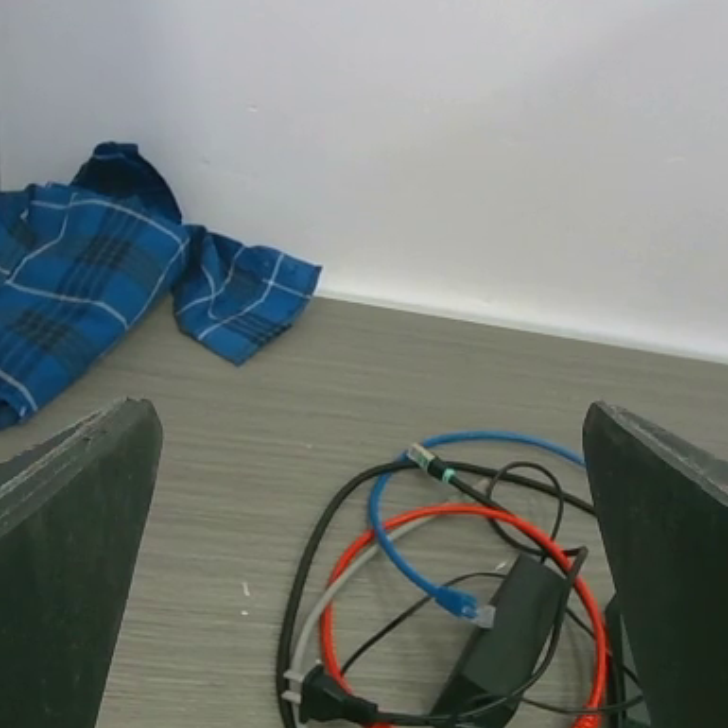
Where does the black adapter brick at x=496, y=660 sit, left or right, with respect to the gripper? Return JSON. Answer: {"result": "right"}
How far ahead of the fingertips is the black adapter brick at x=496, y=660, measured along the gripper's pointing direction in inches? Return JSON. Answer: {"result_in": 1.5}
